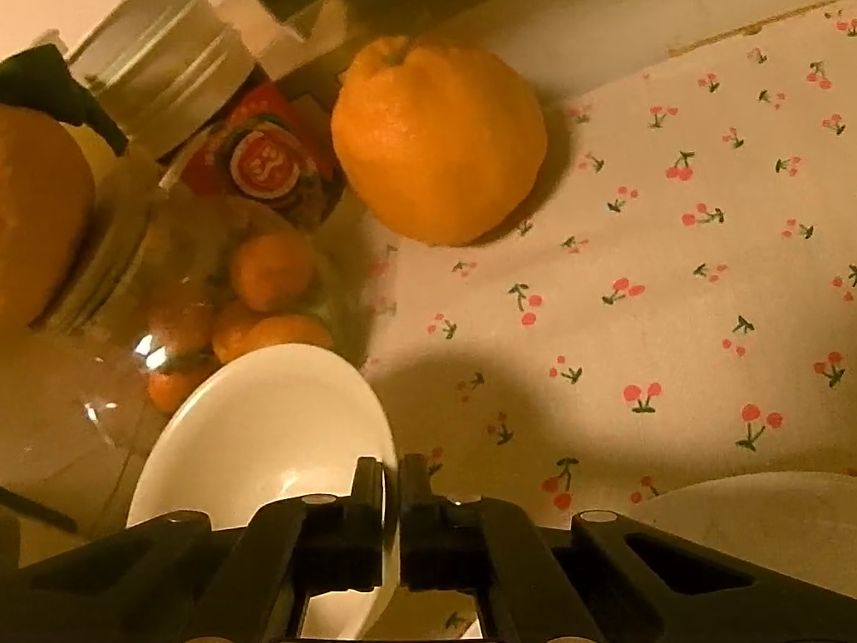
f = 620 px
Q: Hey, how wide's the orange at (438, 131)? Reply in plain English.
A: The orange at (438, 131) measures 92 mm across.
Q: Say how far the orange at (438, 131) is from the small bowl at (286, 421). Reply in plain English.
A: The Euclidean distance from the orange at (438, 131) to the small bowl at (286, 421) measures 126 mm.
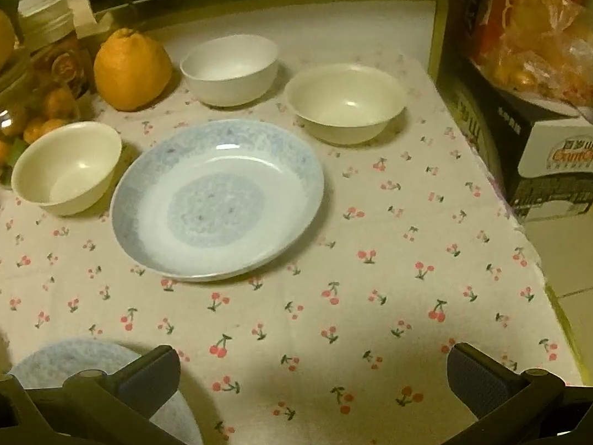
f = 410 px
Q: Hey, how wide's the cream bowl at (342, 103)? Reply in plain English.
A: The cream bowl at (342, 103) measures 110 mm across.
Q: Say how far the large orange fruit at (131, 68) is from the cream bowl at (342, 103). Reply in plain English.
A: The Euclidean distance from the large orange fruit at (131, 68) to the cream bowl at (342, 103) measures 237 mm.
